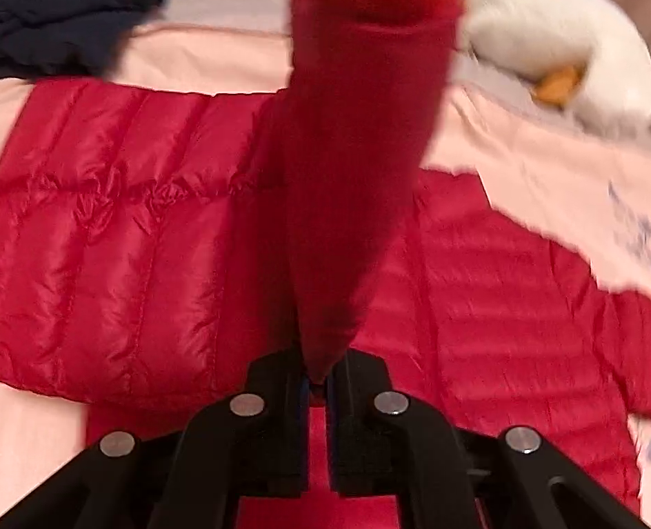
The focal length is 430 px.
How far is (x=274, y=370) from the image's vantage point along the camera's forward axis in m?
0.09

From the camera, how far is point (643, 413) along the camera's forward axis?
32.2 centimetres

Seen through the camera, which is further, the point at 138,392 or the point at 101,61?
the point at 101,61

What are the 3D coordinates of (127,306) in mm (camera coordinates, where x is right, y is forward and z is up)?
(-90, 179, -21)

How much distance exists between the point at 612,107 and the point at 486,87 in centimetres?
26.3

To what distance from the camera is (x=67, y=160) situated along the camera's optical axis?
197 mm

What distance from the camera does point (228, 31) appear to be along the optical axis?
454 mm

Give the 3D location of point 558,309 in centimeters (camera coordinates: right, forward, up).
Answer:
(21.1, 34.6, -4.6)

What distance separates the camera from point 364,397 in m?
0.09

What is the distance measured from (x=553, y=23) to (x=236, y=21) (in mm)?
509

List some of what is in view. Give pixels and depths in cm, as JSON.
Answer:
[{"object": "dark navy garment", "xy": [55, 7], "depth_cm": 34.3}, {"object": "white plush toy", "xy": [552, 41], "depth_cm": 56.3}]

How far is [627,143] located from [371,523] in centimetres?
77.5

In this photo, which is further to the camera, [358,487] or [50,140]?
[50,140]

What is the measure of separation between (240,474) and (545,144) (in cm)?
64.7

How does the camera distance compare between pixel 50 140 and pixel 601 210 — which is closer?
pixel 50 140

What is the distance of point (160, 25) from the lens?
43.9cm

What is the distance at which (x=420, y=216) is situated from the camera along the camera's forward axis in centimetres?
39.0

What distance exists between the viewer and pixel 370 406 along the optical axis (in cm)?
8.1
